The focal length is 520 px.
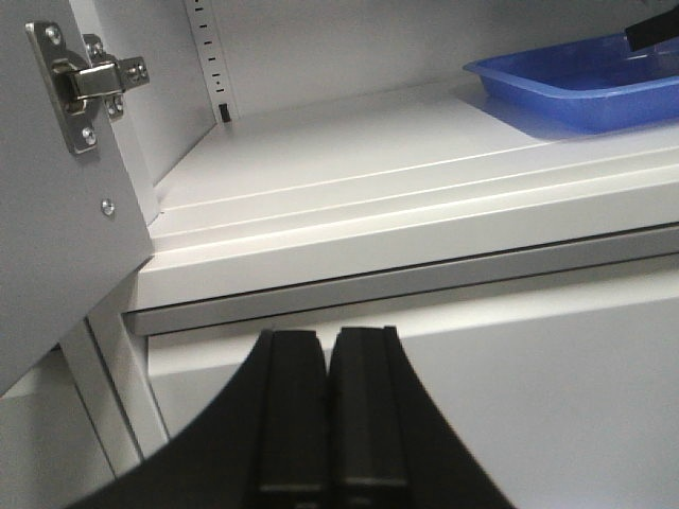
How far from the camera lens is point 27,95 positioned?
22.2 cm

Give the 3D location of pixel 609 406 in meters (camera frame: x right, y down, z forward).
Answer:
(0.169, 0.106, 0.317)

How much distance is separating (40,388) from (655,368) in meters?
0.37

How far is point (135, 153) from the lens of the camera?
0.34 metres

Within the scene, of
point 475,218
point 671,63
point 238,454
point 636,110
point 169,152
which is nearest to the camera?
point 238,454

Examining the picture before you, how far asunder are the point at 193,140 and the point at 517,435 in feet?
1.39

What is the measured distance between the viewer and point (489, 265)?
290mm

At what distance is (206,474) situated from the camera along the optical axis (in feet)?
0.23

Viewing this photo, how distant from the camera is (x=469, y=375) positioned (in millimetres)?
312

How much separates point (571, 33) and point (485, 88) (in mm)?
255

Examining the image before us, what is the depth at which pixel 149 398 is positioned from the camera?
324 millimetres

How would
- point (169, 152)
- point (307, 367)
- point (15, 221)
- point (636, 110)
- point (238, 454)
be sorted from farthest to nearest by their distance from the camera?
1. point (169, 152)
2. point (636, 110)
3. point (15, 221)
4. point (307, 367)
5. point (238, 454)

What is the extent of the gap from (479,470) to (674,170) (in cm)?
27.8

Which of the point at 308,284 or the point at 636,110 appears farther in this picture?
the point at 636,110

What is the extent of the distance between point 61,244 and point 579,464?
32.8cm

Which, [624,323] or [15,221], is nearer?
[15,221]

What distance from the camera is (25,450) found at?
1.121 feet

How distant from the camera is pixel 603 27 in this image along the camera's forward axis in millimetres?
674

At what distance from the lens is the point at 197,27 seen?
2.130 feet

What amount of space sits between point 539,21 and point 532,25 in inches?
0.39

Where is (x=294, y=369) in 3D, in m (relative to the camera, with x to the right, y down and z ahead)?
(-0.006, 0.027, 0.102)

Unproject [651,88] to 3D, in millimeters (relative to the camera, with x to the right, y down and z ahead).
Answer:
(193, -85, 313)

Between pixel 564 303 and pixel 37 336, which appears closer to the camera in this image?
pixel 37 336
